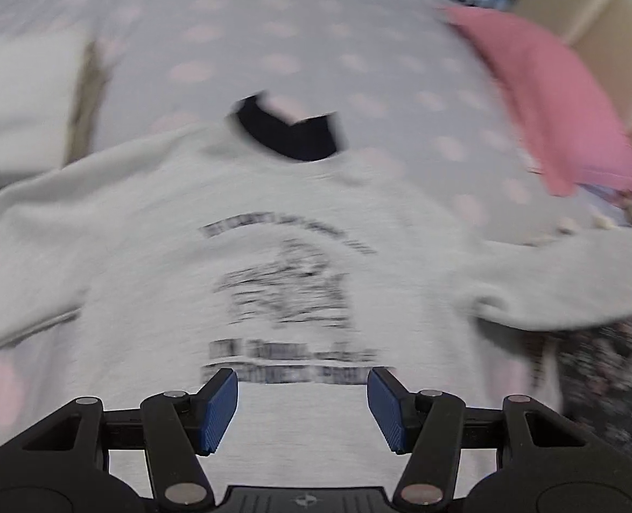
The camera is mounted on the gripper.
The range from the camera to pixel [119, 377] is 32.6 cm.
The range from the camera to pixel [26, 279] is 33.6 cm.
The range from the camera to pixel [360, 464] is 36.2 cm.
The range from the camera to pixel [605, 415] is 38.3 cm.
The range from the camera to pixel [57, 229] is 36.3 cm.
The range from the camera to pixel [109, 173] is 39.2 cm.
